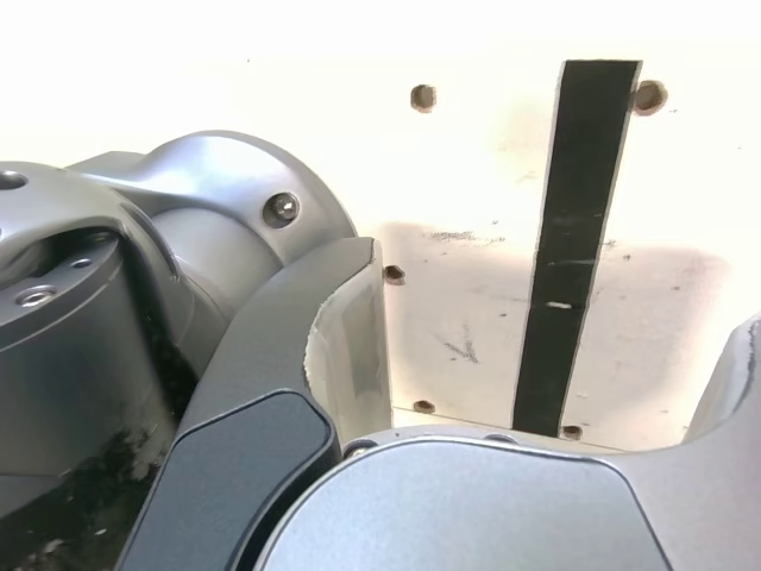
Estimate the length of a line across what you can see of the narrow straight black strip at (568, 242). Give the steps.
Physical size ≈ 2.1 cm
Edges: (539, 236), (600, 250)
Size in the image = √((600 − 539)² + (250 − 236)²) = 63 px
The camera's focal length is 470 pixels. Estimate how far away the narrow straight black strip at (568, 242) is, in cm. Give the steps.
Distance from the camera = focal length × physical size ÷ size in the image = 470 × 2.1 ÷ 63 = 15.7 cm
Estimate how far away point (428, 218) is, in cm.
17.0
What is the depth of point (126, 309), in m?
0.094
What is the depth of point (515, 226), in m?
0.163
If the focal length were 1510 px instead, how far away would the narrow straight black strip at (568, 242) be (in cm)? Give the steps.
Distance from the camera = focal length × physical size ÷ size in the image = 1510 × 2.1 ÷ 63 = 50.3 cm
